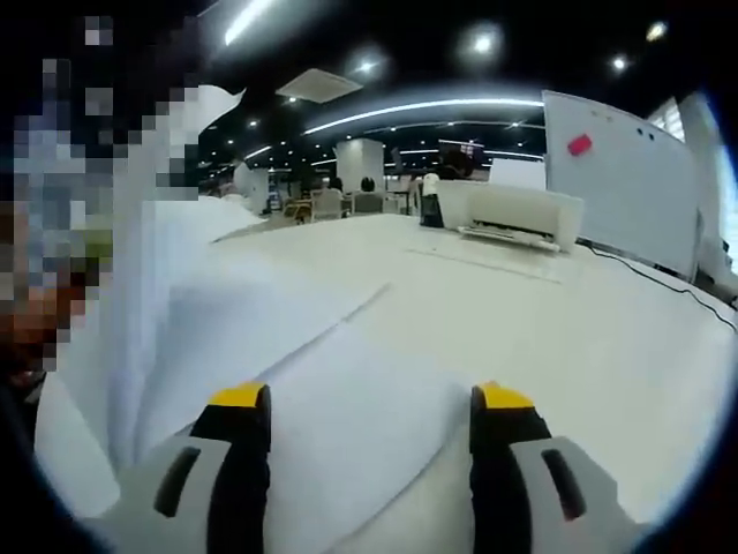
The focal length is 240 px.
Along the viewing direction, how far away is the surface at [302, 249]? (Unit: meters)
0.436 m.
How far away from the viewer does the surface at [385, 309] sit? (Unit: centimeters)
21.5 cm.
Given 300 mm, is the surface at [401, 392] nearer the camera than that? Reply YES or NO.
YES.
